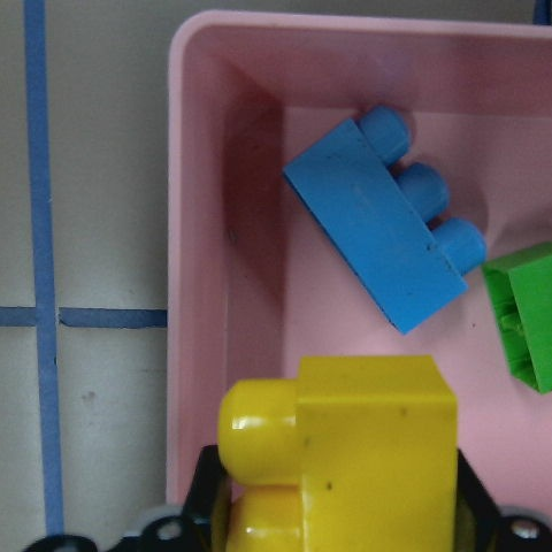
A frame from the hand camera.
**Question:** you're the gripper. is the yellow block at (368,449) less than 7 cm from your fingertips? Write 1 for yes and 0 for no.
**Answer:** 1

